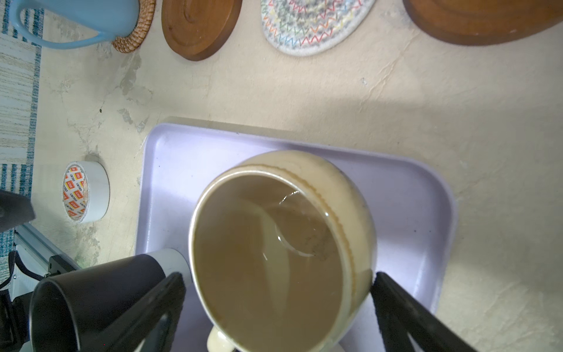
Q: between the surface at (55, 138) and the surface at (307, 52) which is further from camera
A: The surface at (55, 138).
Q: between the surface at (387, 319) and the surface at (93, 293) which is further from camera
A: The surface at (93, 293).
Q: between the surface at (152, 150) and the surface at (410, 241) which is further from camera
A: The surface at (152, 150).
